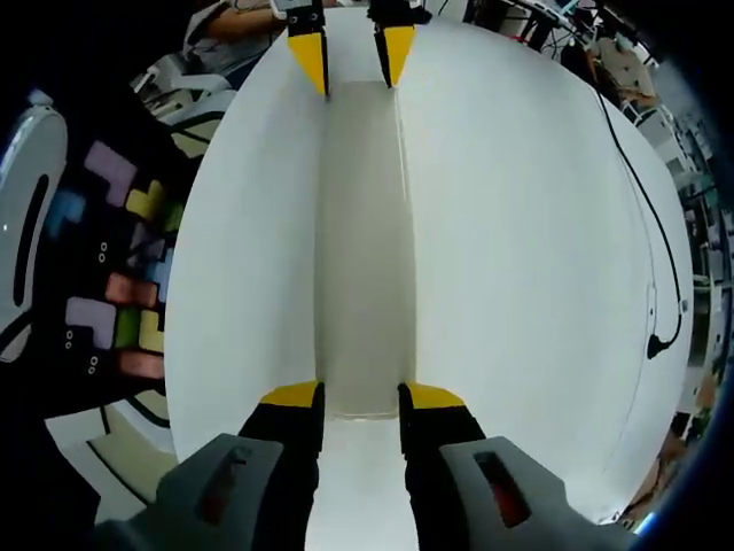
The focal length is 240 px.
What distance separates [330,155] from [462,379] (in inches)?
6.66

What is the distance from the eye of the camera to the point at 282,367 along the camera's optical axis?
0.147 meters

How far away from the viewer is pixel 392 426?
142mm

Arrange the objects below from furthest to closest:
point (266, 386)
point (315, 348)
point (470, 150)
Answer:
point (470, 150) → point (266, 386) → point (315, 348)

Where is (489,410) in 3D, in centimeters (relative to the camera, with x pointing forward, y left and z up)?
(14.2, -9.3, -10.0)

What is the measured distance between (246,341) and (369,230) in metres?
0.112

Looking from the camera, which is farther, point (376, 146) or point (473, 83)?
point (473, 83)

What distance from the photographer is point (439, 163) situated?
167mm

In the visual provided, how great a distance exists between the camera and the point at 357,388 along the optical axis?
0.119 metres

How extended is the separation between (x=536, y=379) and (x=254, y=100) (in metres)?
0.363

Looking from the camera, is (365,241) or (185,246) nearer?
(365,241)

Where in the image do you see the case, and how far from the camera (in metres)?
[360, 241], 0.126 metres

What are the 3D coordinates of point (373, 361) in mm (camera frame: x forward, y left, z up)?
(121, -5, -44)

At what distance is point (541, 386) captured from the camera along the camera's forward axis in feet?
0.468

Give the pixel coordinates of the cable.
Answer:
[657,218]

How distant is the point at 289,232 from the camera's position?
16.0cm

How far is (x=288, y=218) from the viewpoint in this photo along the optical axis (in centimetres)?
16.1

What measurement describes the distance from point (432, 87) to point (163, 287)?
0.335 metres

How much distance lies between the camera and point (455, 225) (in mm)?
160
